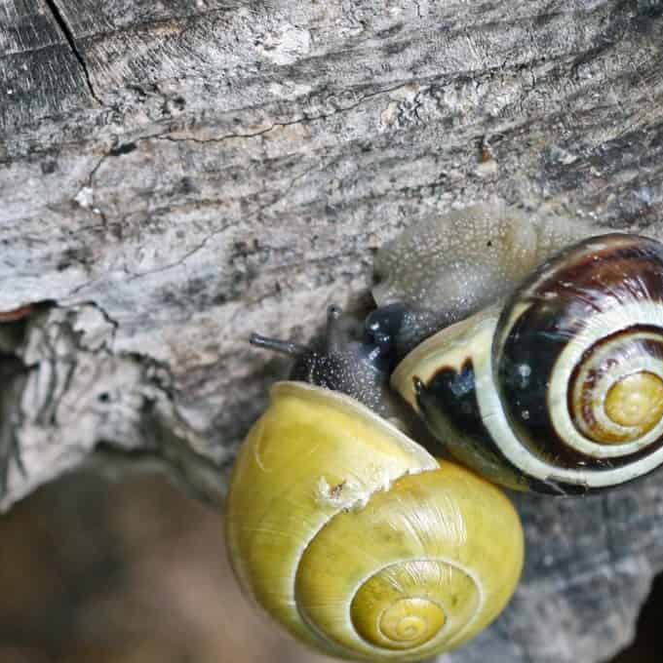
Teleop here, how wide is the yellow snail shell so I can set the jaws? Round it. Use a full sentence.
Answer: A grasp on the yellow snail shell requires a jaw opening of about 2 cm.
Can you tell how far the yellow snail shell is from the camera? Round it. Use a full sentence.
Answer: Measured from the camera, the yellow snail shell is 10 cm away.
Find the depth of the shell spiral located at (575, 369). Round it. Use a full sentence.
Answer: The z-distance from the camera to the shell spiral located at (575, 369) is 10 cm.
